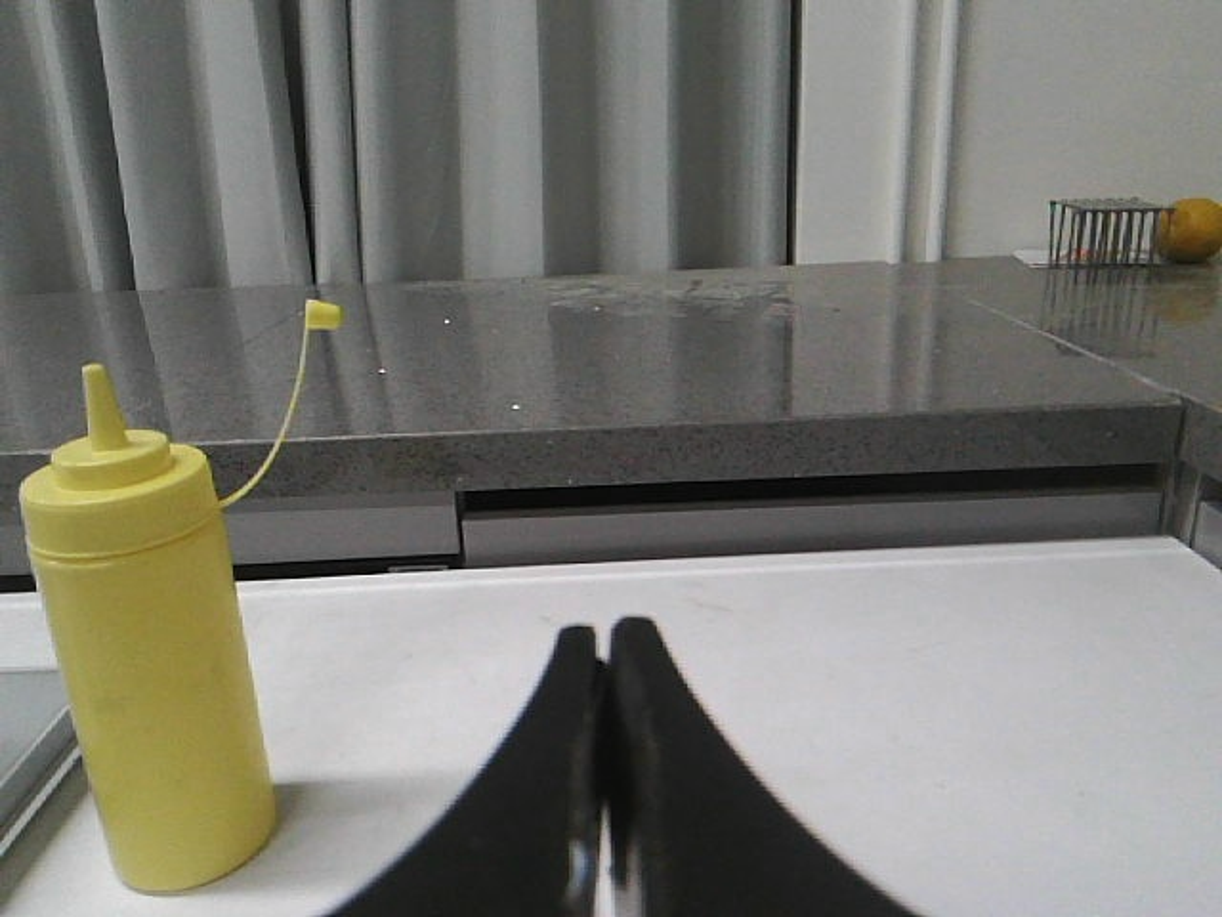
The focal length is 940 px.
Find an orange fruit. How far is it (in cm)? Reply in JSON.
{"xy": [1190, 237], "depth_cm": 103.5}
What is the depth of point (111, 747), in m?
0.343
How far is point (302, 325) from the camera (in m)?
0.916
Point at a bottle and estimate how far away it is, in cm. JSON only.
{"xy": [125, 526], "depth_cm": 31.7}
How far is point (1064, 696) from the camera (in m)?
0.460
